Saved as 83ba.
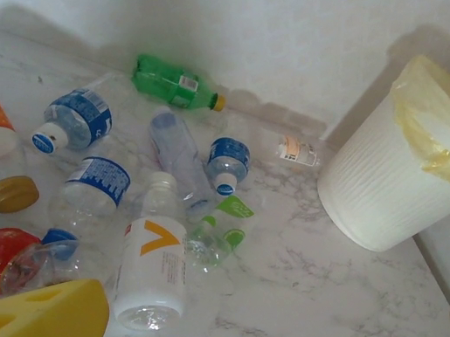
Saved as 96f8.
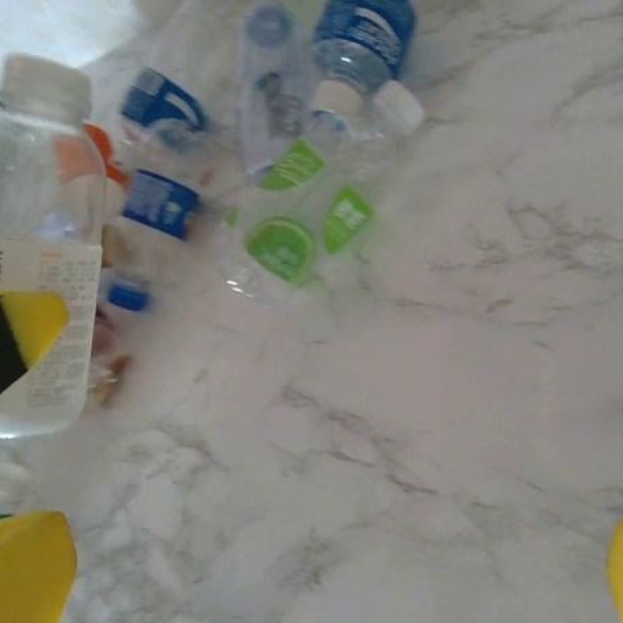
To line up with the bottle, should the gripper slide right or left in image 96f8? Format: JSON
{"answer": "left"}
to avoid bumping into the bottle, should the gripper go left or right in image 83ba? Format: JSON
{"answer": "right"}
